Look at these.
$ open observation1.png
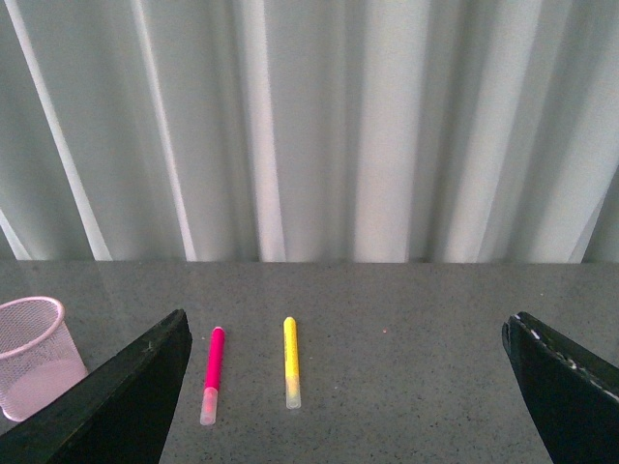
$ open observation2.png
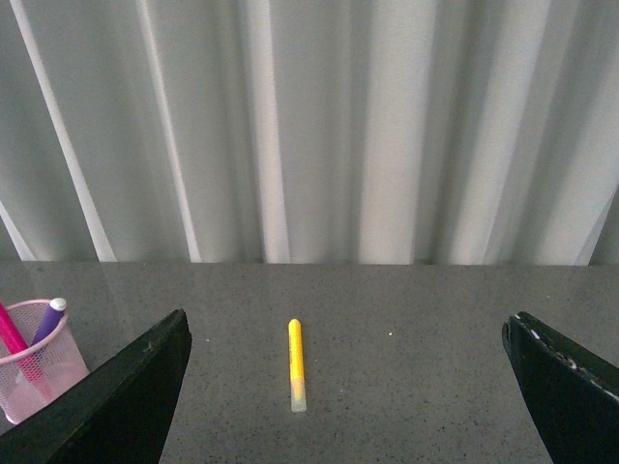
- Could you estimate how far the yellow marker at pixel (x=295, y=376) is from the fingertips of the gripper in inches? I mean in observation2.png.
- Straight-line range from the fingertips to the yellow marker at pixel (x=295, y=376): 14.2 in.
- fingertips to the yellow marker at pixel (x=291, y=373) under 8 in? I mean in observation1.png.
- no
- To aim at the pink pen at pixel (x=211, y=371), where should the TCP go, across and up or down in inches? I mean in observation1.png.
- In the plane perpendicular to the gripper's axis, the tool must move to align with the pink pen at pixel (x=211, y=371) by 4.8 in to the left and 11.1 in down.
